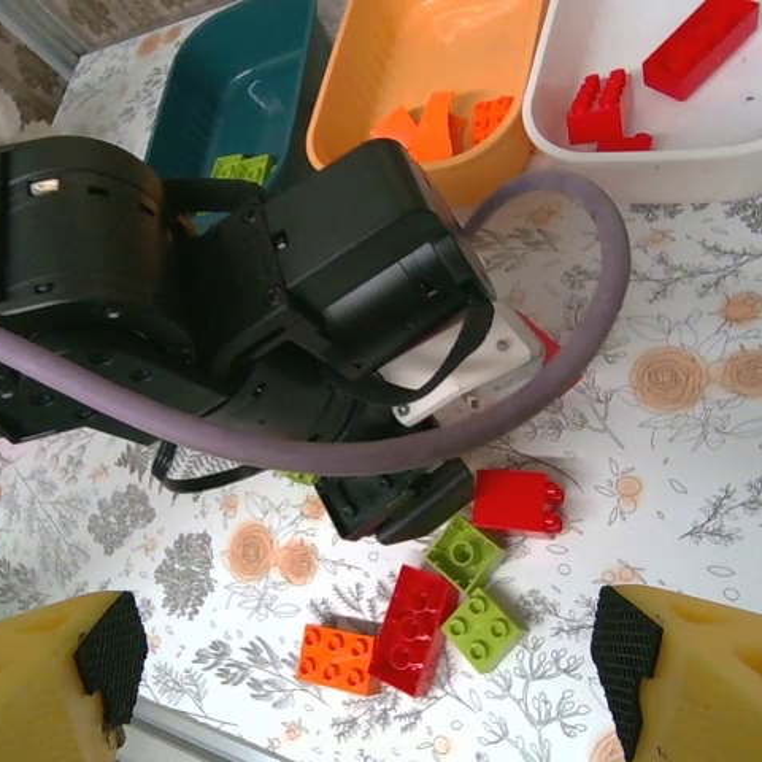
**Question:** If the next step is grabbing the green lego located at (478, 627), which way, right or left in the camera image, should the gripper head?
**Answer:** right

**Question:** If the wrist camera were aimed at the orange lego located at (334, 654), which way should it pan to aim at the green lego located at (478, 627), left or right?
**Answer:** right

**Question:** To find the white tub located at (754, 119) in a copy of this photo flipped top-to-bottom, should you look on the right or left?
**Answer:** right

**Question:** The white tub located at (754, 119) would end up on which side, left or right, if the picture were turned through 180°?
**Answer:** left

